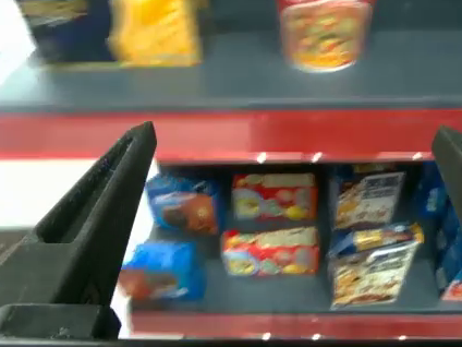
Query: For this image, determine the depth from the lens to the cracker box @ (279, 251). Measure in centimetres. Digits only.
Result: 54.8
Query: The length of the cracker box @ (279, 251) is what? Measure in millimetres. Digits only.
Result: 148
